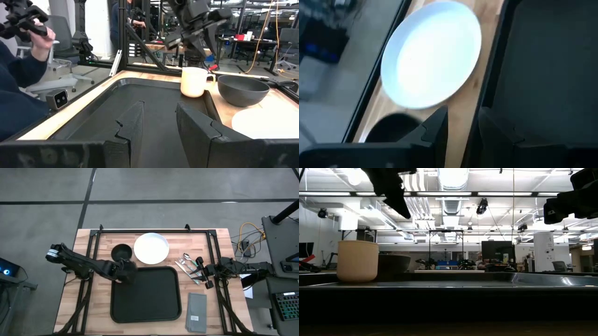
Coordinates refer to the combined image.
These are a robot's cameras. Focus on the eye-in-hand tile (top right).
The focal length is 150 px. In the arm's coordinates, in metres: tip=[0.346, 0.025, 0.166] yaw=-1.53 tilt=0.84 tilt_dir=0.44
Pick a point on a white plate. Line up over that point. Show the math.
White plate: at (432, 53)
Spot straight below the gripper: (498, 135)
Gap right in the picture ≈ -0.148 m
Gap up in the picture ≈ 0.217 m
Picture right, in the arm's axes = (cos(yaw), sin(yaw)) = (cos(-1.53), sin(-1.53)) = (0.041, -0.999)
Picture up, in the arm's axes = (-sin(yaw), cos(yaw)) = (0.999, 0.041)
Move = gap right × picture right + gap up × picture up = -0.148 × (0.041, -0.999) + 0.217 × (0.999, 0.041) = (0.211, 0.157) m
Goal = tip + move = (0.346, 0.025) + (0.211, 0.157) = (0.557, 0.182) m
Length of the move = √(0.211² + 0.157²) = 0.263 m
Lined up before moving (within 0.02 m)? 0.263 ≥ 0.02, so no
